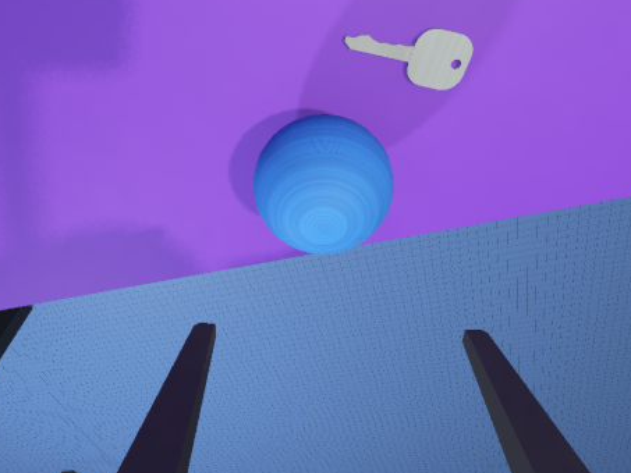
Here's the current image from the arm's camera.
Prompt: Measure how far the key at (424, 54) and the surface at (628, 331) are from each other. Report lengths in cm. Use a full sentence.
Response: As the crow flies, the key at (424, 54) to the surface at (628, 331) is 135.1 cm.

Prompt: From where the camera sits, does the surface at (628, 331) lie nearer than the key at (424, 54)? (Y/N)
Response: N

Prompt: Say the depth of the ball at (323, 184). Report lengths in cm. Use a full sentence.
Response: In this image, the depth of the ball at (323, 184) is roughly 16.5 cm.

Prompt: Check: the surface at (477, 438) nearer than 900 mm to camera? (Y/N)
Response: N

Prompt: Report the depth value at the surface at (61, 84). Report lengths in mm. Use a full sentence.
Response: In this image, the depth of the surface at (61, 84) is roughly 194 mm.

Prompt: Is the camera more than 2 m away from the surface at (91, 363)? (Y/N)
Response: N

